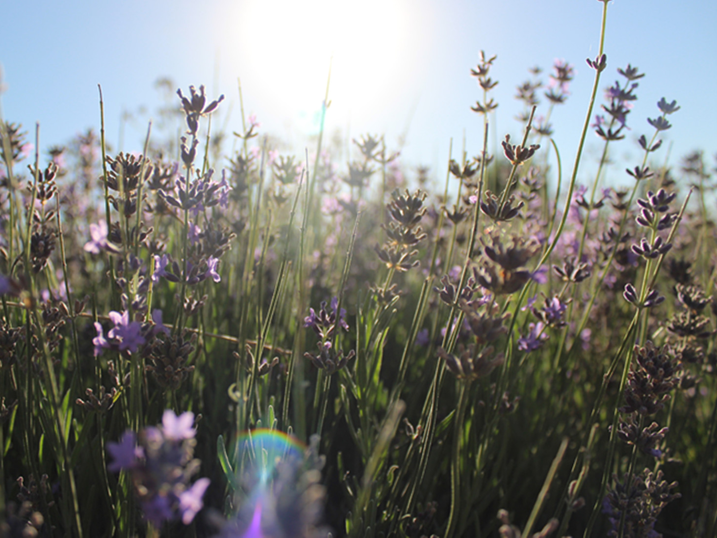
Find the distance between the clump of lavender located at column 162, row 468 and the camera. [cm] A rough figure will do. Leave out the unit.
15
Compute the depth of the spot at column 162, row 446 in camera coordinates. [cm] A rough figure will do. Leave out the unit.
15
